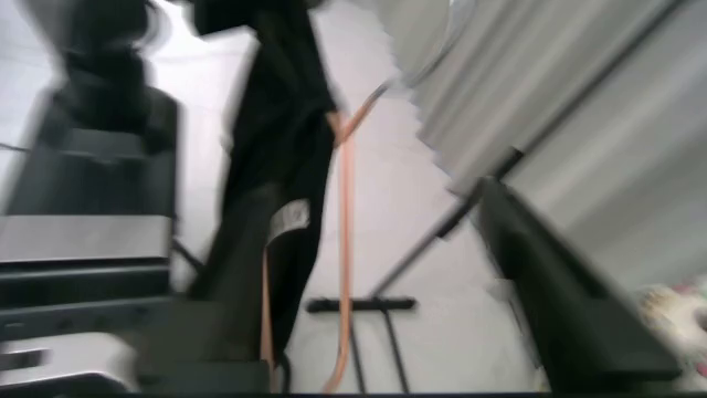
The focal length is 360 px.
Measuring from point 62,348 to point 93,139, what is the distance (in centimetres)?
23.0

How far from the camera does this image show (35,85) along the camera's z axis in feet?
3.99

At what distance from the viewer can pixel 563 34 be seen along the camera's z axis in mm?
1335

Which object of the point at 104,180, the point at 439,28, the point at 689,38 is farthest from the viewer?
the point at 439,28

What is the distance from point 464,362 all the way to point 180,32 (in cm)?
195.0

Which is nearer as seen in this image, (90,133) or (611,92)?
(90,133)

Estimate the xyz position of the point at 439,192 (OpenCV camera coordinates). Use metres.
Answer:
(0.437, -0.025, 1.772)

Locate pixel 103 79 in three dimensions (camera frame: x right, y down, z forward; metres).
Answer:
(-0.266, -0.127, 0.378)

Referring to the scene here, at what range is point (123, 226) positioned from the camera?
357 mm

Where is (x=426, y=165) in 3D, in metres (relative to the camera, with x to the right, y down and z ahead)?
(0.401, -0.172, 1.885)

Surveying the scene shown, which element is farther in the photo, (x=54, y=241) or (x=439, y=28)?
(x=439, y=28)

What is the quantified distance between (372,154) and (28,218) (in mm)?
1518

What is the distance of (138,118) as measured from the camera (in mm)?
425

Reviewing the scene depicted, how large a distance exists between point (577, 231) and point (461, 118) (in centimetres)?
78.9

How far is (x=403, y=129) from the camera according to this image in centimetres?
201.2

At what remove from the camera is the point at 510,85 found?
1539 millimetres

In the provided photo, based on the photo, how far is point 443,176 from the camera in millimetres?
1872

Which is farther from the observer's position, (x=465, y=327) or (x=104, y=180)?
(x=465, y=327)

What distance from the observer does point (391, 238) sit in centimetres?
147.2

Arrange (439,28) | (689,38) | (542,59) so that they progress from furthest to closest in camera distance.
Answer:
(439,28), (542,59), (689,38)

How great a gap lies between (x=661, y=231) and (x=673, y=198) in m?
0.10

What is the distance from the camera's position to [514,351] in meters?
1.34

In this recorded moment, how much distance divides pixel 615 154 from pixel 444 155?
80.7cm
